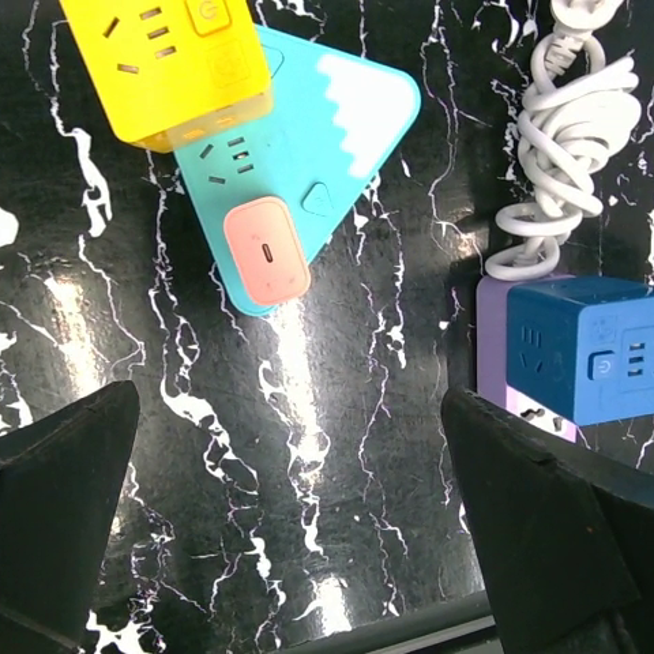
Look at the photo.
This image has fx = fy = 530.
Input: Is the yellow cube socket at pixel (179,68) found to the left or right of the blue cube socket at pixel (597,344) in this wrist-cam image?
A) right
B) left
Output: B
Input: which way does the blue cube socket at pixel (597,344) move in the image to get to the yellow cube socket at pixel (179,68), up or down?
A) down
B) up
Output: B
